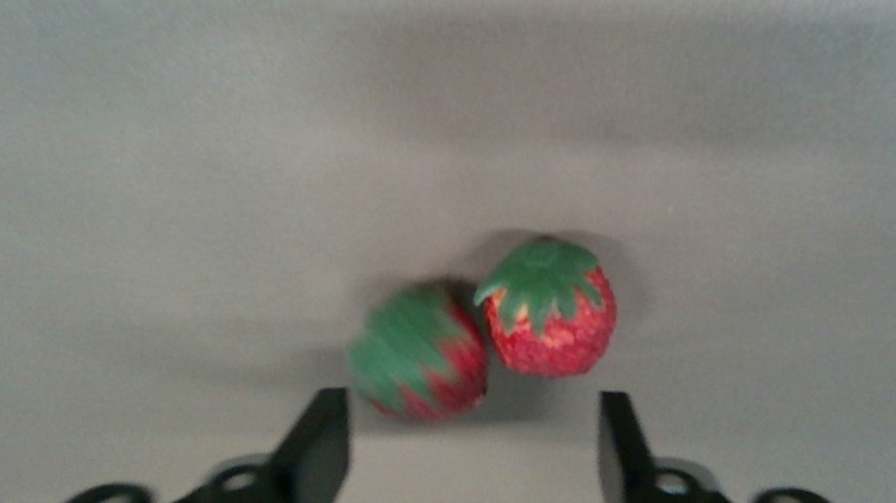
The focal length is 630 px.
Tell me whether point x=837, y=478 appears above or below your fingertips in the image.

Below.

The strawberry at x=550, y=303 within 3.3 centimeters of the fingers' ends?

No.

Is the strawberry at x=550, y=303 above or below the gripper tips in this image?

Above.

